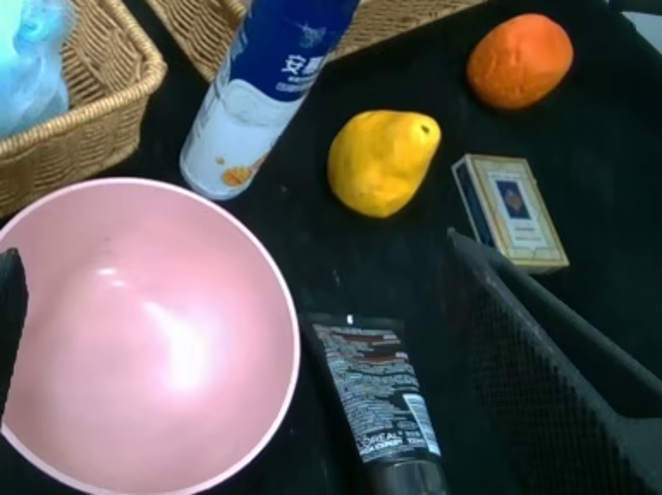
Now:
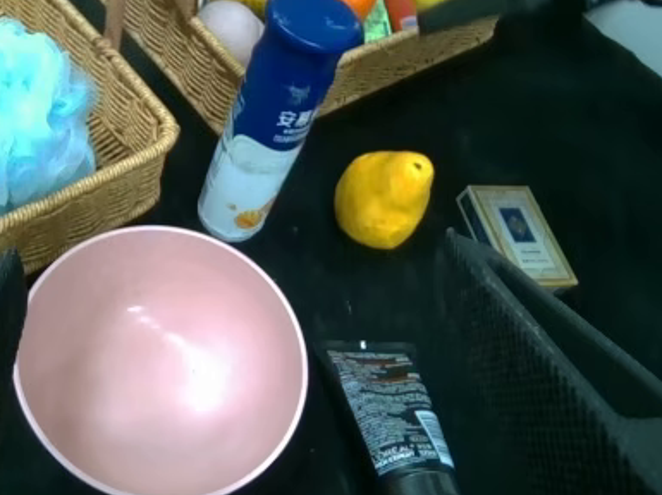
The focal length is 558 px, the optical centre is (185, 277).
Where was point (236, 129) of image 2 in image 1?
[233, 72]
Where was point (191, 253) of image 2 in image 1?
[176, 212]
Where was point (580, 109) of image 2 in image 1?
[580, 80]
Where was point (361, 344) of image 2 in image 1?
[348, 319]
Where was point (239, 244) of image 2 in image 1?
[226, 204]
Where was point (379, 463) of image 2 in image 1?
[364, 449]
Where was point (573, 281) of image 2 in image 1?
[564, 262]
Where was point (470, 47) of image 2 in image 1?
[475, 3]
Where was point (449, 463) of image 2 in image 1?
[436, 451]
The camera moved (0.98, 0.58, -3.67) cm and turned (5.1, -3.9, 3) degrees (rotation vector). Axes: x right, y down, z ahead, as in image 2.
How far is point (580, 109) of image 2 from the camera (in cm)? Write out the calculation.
Match in image 1: (580, 80)
Lens distortion: small
Corrected for the turn = (580, 80) rotated by (-5.1, 3.9, -3) degrees = (617, 104)
Shift in x = 617 − 580 = 37 px
Pixels from centre = 617 − 185 = 432 px
Depth = (focal length × move right − pixels from centre × move ahead) / shift = (558 × 0.98 − 432 × (-3.67)) / 37 = (546.84 − (-1585.44)) / 37 = 2132.28 / 37 = 57.6 cm
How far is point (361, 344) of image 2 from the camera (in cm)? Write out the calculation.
Match in image 1: (348, 319)
Lens distortion: small
Corrected for the turn = (348, 319) rotated by (-5.1, 3.9, -3) degrees = (395, 361)
Shift in x = 395 − 361 = 34 px
Pixels from centre = 395 − 185 = 210 px
Depth = (focal length × move right − pixels from centre × move ahead) / shift = (558 × 0.98 − 210 × (-3.67)) / 34 = (546.84 − (-770.7)) / 34 = 1317.54 / 34 = 38.8 cm
